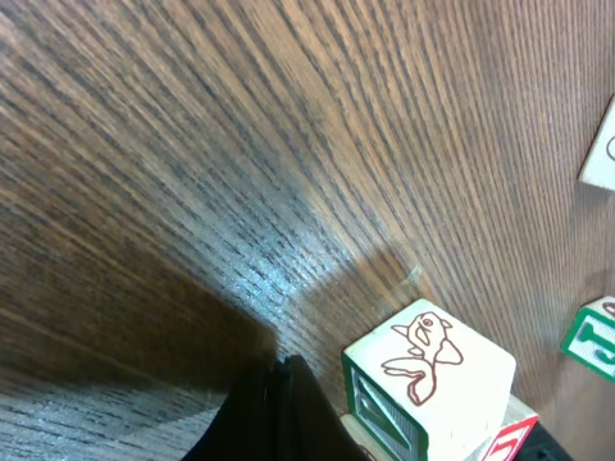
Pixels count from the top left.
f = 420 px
* **the fish drawing at pixel <431, 373> distance to camera:** 10.1 centimetres
* **additional distance pixel <537, 144> beyond pixel <379, 269>:** 2.1 centimetres
* **pixel <379, 269> distance from the fish drawing at pixel <431, 373>:** 2.7 centimetres
